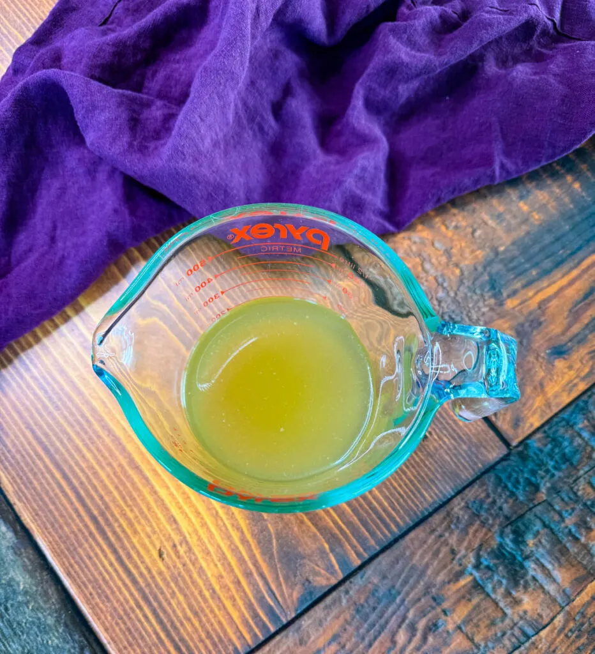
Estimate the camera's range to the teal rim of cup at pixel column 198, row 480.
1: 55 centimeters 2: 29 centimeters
2: 29 centimeters

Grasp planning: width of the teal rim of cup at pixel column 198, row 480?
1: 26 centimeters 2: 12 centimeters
2: 12 centimeters

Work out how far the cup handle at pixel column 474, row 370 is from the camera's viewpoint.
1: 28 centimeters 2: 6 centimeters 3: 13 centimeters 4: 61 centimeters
1: 28 centimeters

